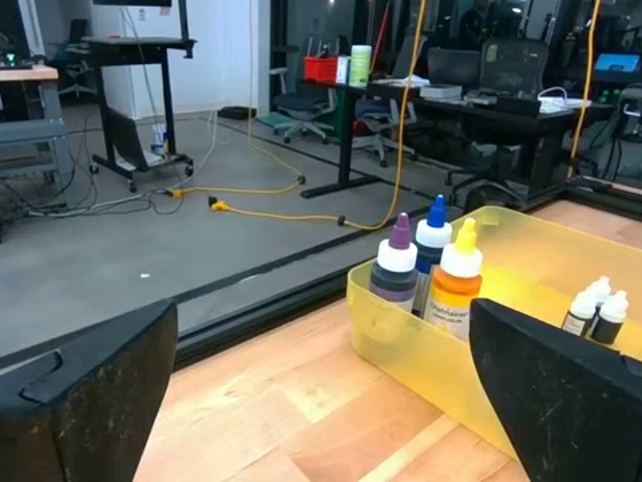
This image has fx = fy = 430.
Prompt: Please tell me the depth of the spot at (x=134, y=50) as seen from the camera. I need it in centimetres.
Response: Close to 249.0 cm.

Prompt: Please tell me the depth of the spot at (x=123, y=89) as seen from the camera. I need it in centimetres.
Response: Close to 326.3 cm.

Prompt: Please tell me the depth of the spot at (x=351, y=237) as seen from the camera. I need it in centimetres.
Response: Close to 233.7 cm.

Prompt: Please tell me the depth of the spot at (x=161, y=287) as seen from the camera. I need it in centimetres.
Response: Close to 183.9 cm.

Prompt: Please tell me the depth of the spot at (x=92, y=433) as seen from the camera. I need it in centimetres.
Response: Close to 6.6 cm.

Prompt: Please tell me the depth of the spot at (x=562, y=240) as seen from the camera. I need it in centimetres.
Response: Close to 45.8 cm.

